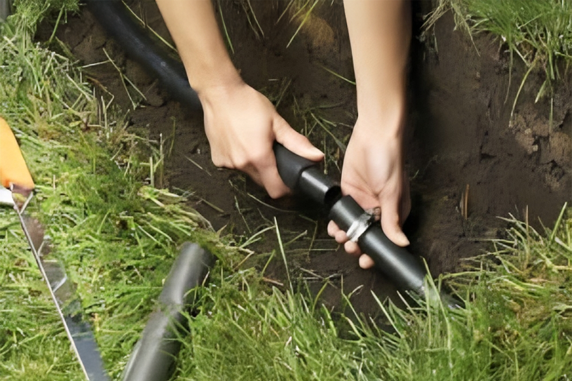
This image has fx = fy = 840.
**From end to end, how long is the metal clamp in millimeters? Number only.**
50

